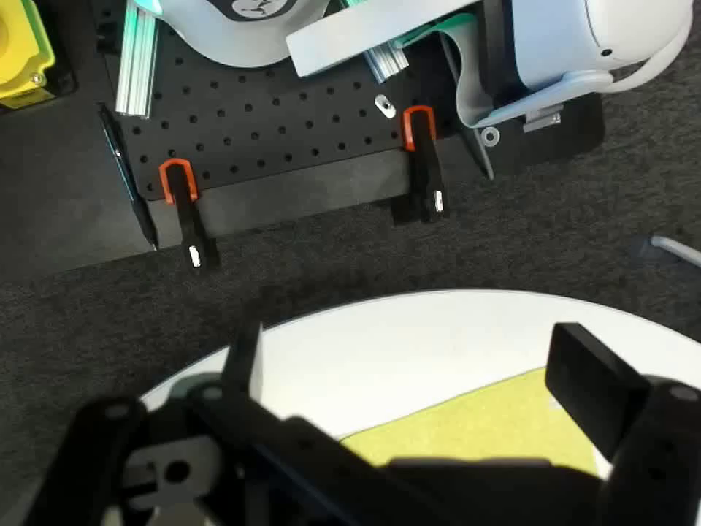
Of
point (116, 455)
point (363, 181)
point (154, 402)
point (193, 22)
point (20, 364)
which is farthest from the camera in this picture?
point (20, 364)

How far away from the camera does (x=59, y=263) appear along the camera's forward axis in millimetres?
500

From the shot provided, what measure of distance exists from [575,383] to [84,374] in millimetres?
1508

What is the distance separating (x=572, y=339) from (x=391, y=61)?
0.414m

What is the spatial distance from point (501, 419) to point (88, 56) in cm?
61.4

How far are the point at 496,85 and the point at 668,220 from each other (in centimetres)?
133.8

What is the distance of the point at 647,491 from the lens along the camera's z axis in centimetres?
8.3

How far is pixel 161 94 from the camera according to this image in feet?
1.606

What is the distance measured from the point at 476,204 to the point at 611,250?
410mm

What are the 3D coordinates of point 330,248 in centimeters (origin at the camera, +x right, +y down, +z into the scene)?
(-5.7, -3.9, 145.5)

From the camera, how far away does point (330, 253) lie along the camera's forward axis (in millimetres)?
1457

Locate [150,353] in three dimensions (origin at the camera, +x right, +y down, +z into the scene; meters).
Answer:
(-0.547, 0.247, 1.424)

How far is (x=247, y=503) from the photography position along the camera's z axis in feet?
0.316

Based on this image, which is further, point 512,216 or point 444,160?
point 512,216

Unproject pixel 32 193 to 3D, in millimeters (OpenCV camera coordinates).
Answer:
(-304, -67, 490)

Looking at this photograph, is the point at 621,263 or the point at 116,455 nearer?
the point at 116,455

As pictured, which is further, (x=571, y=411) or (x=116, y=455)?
(x=571, y=411)

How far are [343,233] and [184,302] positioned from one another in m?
0.471

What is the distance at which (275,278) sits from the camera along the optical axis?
144.6cm

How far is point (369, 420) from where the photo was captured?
661 millimetres

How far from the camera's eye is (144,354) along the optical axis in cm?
142.3

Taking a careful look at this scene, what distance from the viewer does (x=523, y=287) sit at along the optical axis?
60.82 inches

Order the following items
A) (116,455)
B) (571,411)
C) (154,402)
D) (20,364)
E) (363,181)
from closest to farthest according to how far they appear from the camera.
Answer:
(116,455) → (571,411) → (363,181) → (154,402) → (20,364)
